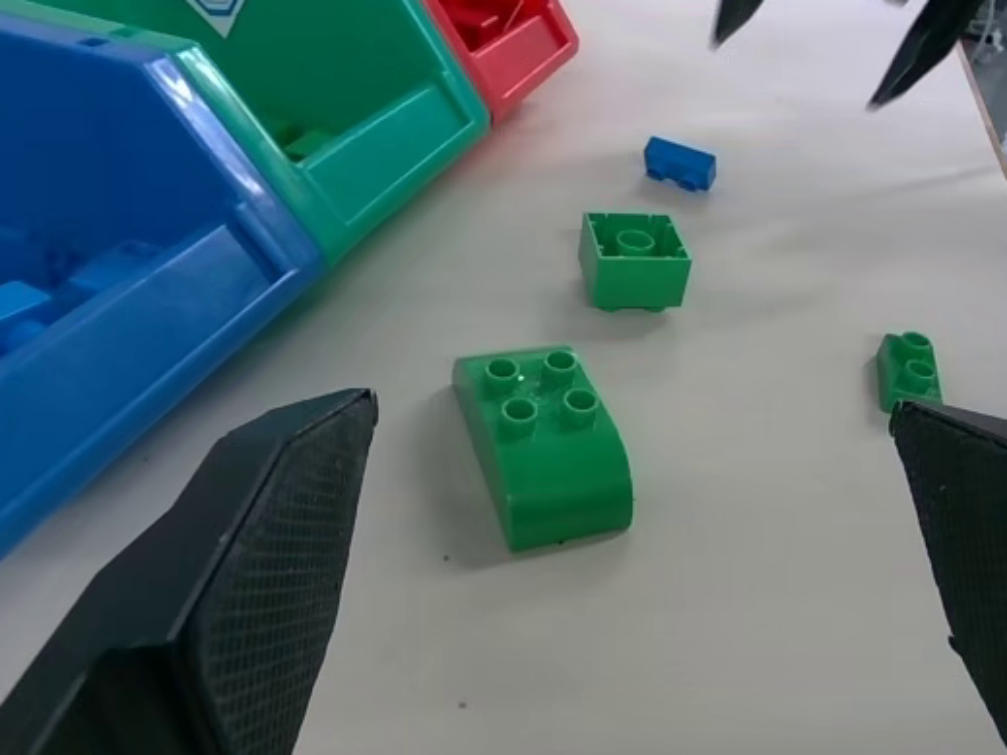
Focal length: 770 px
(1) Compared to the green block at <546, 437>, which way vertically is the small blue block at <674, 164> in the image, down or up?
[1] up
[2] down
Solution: [1] up
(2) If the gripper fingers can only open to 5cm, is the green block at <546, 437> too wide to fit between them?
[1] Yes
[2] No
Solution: [2] No
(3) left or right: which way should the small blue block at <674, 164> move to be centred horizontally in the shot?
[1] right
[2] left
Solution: [2] left
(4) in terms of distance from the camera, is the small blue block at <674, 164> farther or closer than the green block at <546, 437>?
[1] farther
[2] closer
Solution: [1] farther
